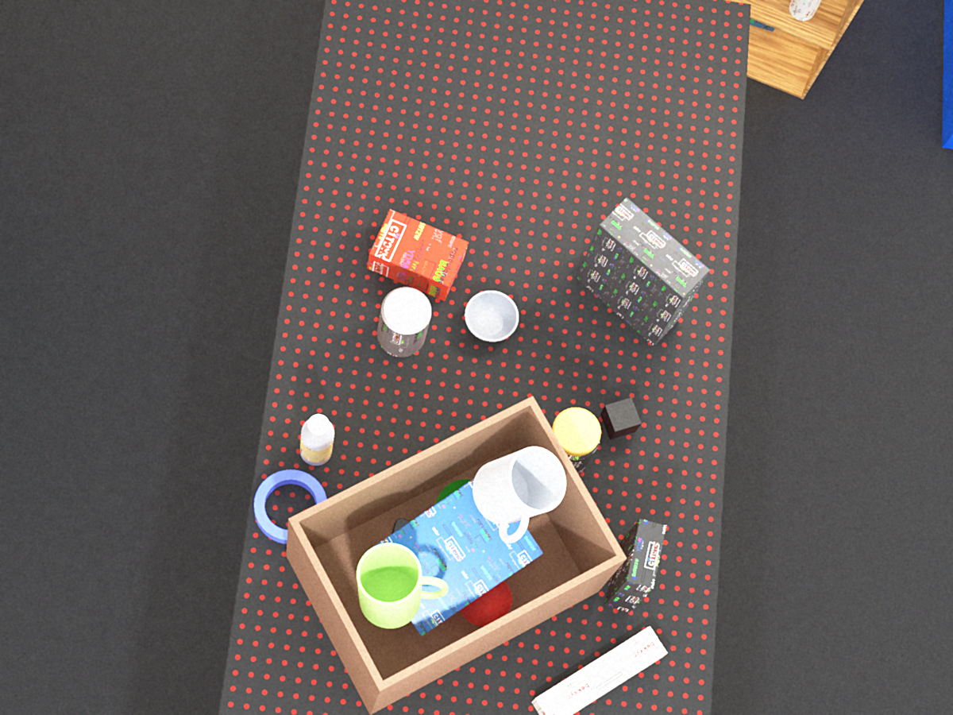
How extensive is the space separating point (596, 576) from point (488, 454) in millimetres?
300

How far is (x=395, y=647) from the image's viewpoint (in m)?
2.578

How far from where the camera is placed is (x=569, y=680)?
2554 millimetres

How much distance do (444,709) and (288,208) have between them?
4.388 ft

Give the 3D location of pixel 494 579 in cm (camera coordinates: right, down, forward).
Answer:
(2.5, 30.9, 249.9)

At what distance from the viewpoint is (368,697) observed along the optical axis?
2472 mm

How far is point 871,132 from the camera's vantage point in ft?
12.433

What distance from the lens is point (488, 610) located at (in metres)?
2.536

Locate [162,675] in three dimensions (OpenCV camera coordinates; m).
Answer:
(-0.569, 0.576, 3.252)

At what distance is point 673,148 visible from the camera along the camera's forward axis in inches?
114.04

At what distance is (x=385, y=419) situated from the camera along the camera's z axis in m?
2.692

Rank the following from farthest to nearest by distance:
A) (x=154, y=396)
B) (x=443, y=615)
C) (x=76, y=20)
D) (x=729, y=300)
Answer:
(x=76, y=20)
(x=154, y=396)
(x=729, y=300)
(x=443, y=615)

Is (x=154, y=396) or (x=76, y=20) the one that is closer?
(x=154, y=396)

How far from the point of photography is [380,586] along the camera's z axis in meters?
2.474

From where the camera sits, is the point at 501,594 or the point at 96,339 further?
the point at 96,339

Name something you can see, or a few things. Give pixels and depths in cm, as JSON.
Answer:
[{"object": "can", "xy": [403, 322], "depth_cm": 262.9}]

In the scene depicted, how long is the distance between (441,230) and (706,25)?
0.588m

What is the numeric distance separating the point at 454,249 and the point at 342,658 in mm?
639
